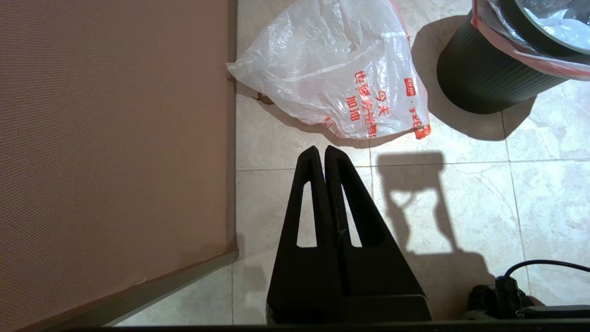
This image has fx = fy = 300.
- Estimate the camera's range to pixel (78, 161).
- ~26.1 centimeters.
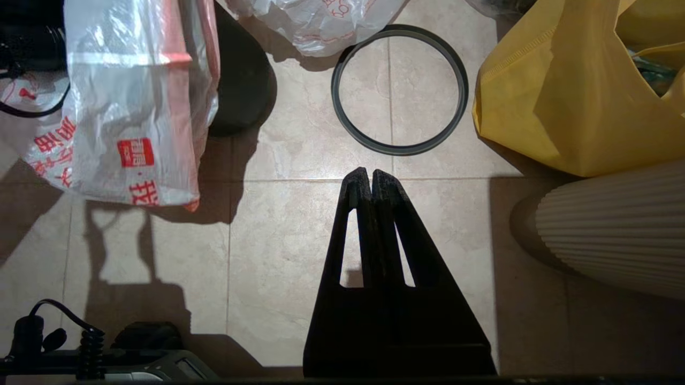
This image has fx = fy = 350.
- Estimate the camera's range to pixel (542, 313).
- ~60.9 centimeters.
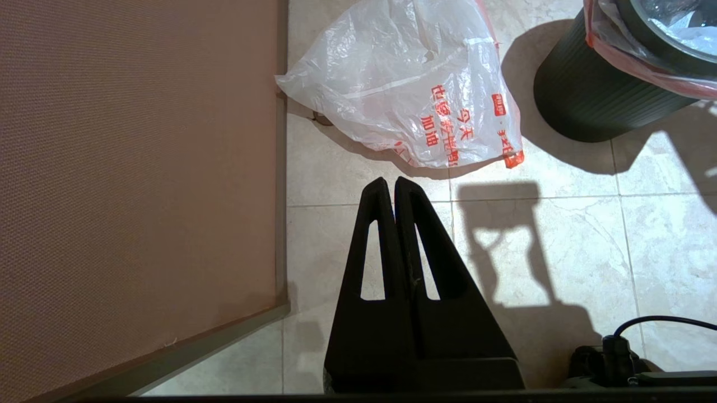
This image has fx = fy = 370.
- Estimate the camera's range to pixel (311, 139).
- ~70.1 centimeters.
